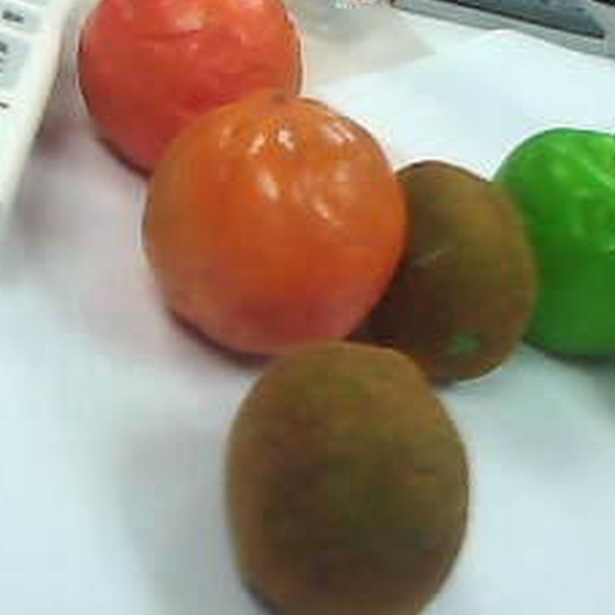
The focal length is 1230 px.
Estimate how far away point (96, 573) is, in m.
0.28
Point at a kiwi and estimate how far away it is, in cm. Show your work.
Position in the image: (345, 472)
Opposite edges: (226, 489), (467, 489)
Span in the image = 467 − 226 = 241 px
Actual span ≈ 5.6 cm
Distance = focal length × actual span / span in the image = 1230 × 5.6 / 241 = 28.6 cm
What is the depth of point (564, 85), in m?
0.66
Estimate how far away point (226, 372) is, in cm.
35.9
